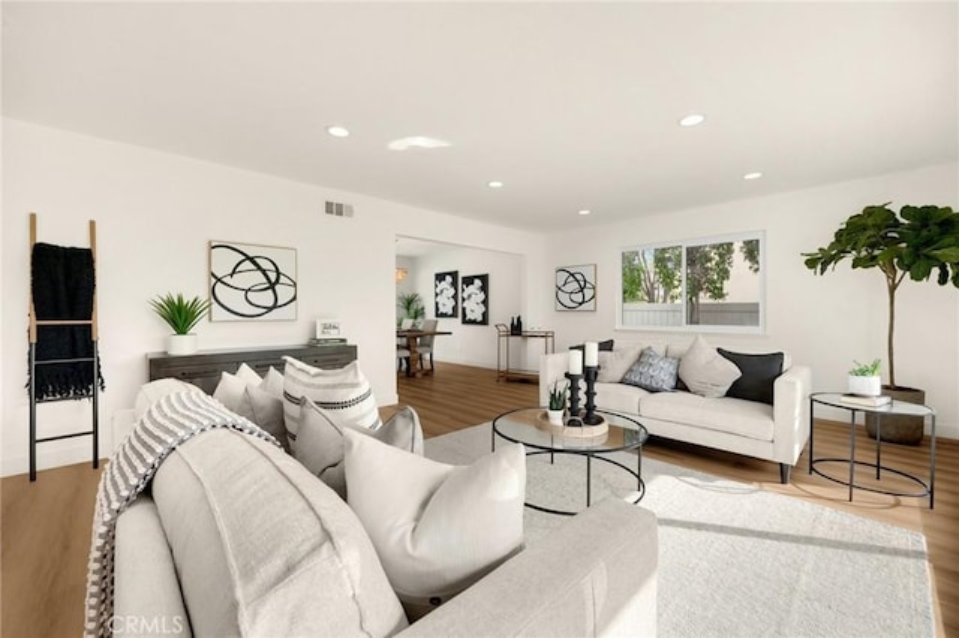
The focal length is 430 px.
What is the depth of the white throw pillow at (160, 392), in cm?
184.4
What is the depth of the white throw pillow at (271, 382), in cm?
195.7
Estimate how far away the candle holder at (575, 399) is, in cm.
254.9
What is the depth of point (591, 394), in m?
2.56
